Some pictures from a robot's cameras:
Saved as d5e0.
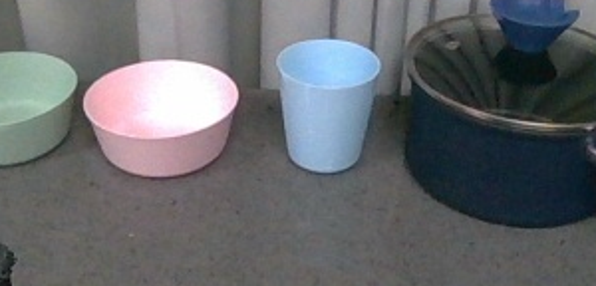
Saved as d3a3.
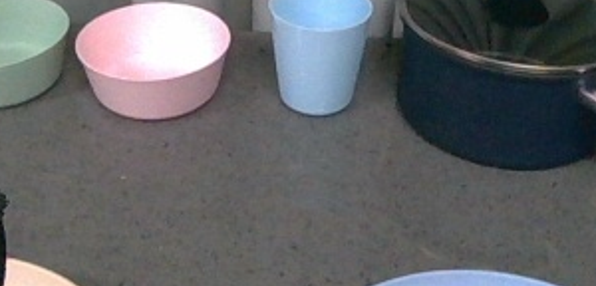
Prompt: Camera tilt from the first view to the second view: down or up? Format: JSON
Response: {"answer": "down"}

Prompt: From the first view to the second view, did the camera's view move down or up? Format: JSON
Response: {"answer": "down"}

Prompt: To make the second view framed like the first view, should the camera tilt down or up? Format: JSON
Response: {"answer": "up"}

